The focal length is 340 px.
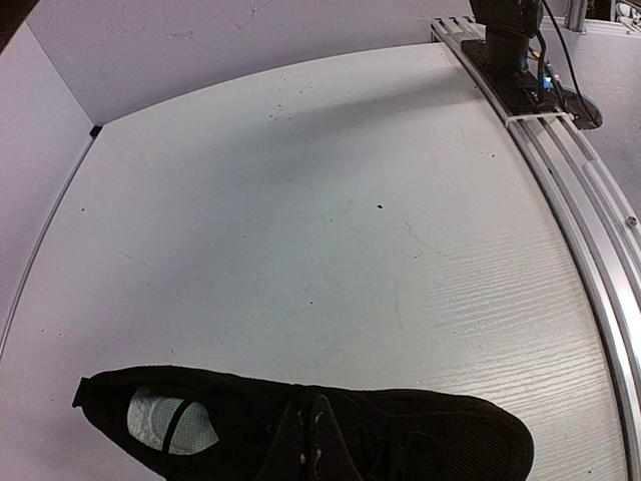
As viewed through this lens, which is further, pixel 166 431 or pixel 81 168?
pixel 81 168

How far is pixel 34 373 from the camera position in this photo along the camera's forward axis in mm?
303

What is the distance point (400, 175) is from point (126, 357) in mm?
338

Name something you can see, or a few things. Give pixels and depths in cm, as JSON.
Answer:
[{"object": "pale insole", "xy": [194, 431], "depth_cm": 19.3}]

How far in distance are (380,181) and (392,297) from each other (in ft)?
0.424

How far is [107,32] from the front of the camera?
0.495 meters

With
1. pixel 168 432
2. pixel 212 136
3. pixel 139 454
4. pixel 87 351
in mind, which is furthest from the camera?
pixel 212 136

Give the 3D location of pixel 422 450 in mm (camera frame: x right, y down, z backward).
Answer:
(56, 109, -143)

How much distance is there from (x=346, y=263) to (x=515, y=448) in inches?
8.03

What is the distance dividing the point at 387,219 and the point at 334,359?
5.45 inches

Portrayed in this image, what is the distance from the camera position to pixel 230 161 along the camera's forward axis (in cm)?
42.4

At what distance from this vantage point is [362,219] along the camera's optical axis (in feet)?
1.062

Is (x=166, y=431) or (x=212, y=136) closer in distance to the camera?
(x=166, y=431)

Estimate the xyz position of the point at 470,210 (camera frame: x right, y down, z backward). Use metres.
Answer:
(0.150, -0.022, -0.301)

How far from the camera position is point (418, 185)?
332mm

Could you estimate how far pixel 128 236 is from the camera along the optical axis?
391 millimetres

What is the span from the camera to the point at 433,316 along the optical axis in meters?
0.254

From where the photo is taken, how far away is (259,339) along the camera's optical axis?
0.908 ft
